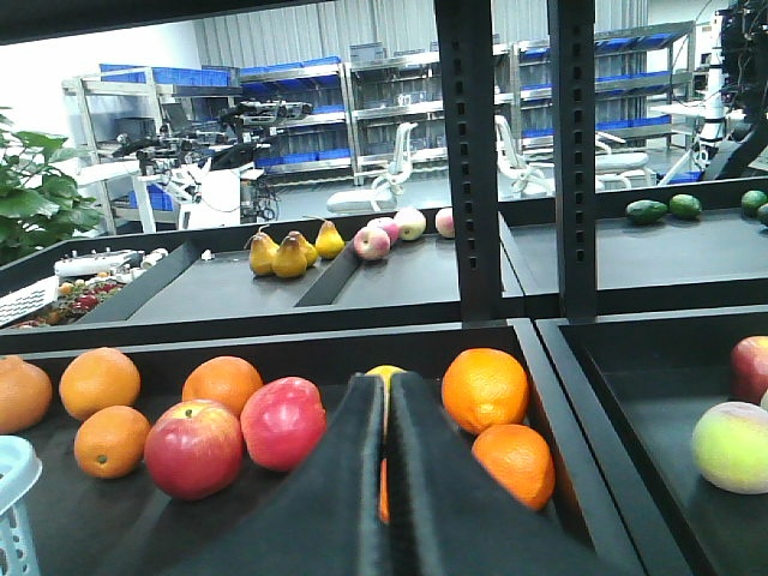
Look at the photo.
Query: You're trying to reach the pale blue basket at (x=19, y=462). Move left or right?
Result: left
Query: remaining end effector advance to the pale blue basket at (x=19, y=462)?
Result: 234 mm
Query: According to the camera on the gripper, do we move up or down to point at the pale blue basket at (x=19, y=462)?
Result: down
